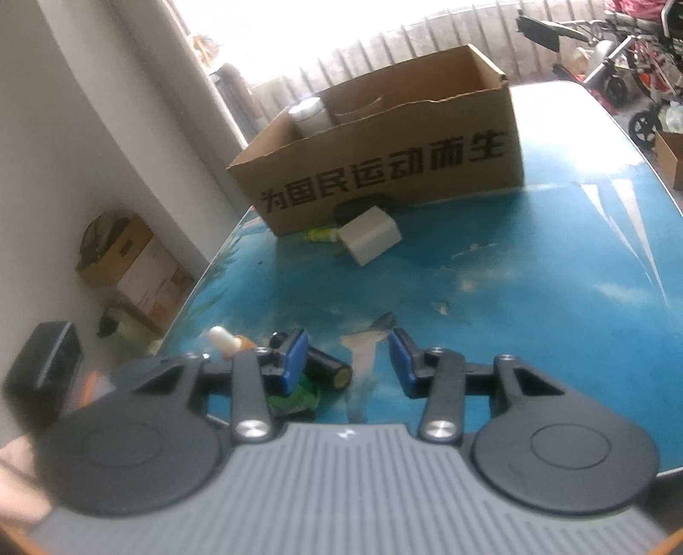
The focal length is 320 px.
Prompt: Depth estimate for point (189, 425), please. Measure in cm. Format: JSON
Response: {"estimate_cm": 5.3}

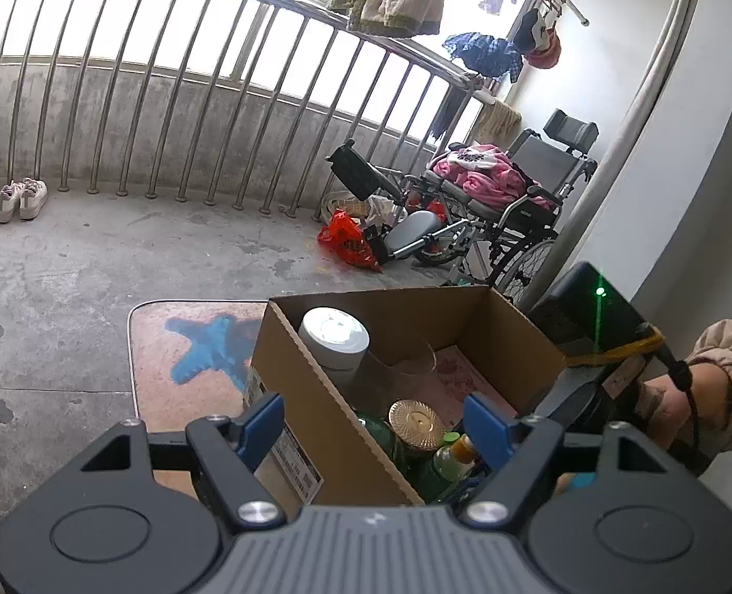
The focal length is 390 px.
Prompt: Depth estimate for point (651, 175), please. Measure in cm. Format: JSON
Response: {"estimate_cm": 107.2}

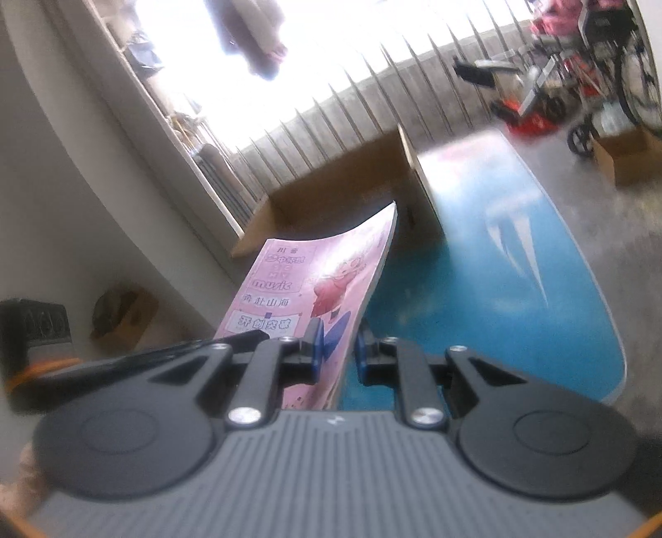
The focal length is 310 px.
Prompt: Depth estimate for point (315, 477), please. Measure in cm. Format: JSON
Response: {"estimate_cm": 4.0}

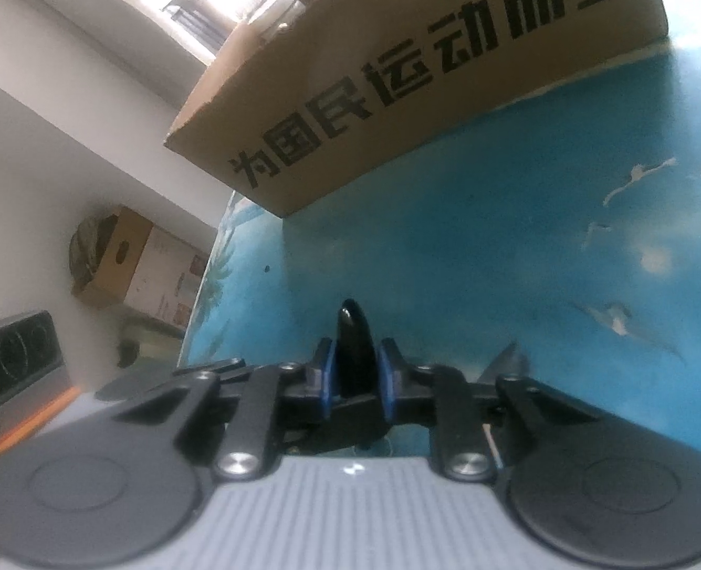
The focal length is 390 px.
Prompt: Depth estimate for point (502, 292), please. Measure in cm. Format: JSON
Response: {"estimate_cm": 16.1}

